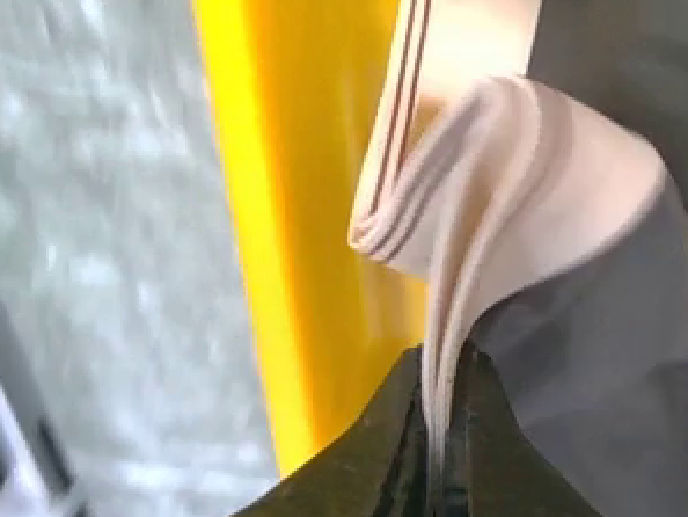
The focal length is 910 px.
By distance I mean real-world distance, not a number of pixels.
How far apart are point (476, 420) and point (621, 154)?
64mm

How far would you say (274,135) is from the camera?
7.97 inches

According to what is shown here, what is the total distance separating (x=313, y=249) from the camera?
9.14 inches

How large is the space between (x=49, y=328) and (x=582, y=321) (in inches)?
7.93

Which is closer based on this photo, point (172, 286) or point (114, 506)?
point (172, 286)

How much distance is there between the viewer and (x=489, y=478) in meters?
0.09

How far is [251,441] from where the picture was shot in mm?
317

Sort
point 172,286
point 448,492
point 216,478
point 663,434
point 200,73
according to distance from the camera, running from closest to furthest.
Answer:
point 448,492 → point 663,434 → point 200,73 → point 172,286 → point 216,478

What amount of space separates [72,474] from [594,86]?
0.23m

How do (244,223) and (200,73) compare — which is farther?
(200,73)

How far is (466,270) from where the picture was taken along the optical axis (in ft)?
0.43

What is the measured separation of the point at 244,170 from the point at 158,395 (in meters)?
0.13

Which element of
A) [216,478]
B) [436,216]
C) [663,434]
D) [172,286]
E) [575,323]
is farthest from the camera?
[216,478]

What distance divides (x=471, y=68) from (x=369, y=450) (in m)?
0.14

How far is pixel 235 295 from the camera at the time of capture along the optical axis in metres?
0.29

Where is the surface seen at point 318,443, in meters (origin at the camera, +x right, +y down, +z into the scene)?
(-0.006, 0.048, 0.239)

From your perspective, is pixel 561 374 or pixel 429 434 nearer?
pixel 429 434

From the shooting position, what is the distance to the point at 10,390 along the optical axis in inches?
12.58

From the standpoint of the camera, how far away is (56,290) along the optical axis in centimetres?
29.9

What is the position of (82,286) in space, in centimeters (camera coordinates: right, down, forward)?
(-8.0, 0.9, 29.6)

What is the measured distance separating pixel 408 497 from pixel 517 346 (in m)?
0.07

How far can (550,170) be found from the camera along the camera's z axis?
14.1cm

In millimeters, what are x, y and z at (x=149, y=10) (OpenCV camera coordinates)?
(-51, -66, 251)
